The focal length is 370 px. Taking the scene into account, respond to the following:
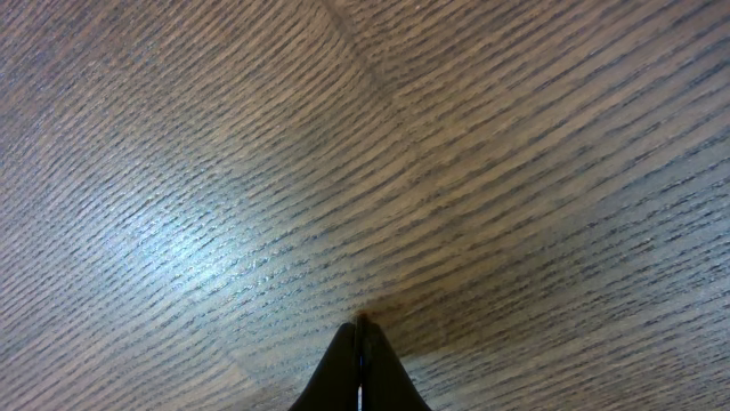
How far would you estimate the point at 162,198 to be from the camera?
104 mm

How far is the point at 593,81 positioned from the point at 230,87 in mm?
85

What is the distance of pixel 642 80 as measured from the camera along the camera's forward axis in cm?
7.8

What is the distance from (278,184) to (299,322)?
38 mm

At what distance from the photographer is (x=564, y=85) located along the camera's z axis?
81 millimetres

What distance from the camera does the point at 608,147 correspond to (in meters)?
0.081

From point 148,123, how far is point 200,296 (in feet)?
0.165

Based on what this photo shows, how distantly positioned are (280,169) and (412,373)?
0.064 m

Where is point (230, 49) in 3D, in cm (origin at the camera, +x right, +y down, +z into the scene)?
(-3.3, -3.9, 9.3)

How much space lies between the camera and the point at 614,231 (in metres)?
0.083

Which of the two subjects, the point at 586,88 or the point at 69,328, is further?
the point at 69,328

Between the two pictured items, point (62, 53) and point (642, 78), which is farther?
point (62, 53)

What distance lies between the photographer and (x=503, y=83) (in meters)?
0.083

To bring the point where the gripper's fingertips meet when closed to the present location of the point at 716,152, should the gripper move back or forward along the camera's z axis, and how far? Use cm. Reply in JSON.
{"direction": "back", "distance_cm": 1.7}

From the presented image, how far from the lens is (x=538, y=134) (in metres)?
0.083

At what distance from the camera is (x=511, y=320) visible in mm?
91

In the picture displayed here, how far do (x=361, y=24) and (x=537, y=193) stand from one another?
0.057 meters

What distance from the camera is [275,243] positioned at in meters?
0.099

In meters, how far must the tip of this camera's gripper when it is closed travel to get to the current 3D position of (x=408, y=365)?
0.015

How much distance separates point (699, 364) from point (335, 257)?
3.49 inches

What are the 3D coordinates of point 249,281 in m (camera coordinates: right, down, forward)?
(-0.031, 0.021, 0.103)

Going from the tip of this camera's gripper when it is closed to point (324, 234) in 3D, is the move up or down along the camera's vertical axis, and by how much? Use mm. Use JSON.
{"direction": "up", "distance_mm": 27}

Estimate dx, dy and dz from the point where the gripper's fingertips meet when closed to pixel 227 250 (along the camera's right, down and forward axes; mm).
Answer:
(-37, -22, 8)

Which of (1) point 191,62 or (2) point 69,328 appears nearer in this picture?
(1) point 191,62

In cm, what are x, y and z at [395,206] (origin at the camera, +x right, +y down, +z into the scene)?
(0.8, 0.0, 9.2)
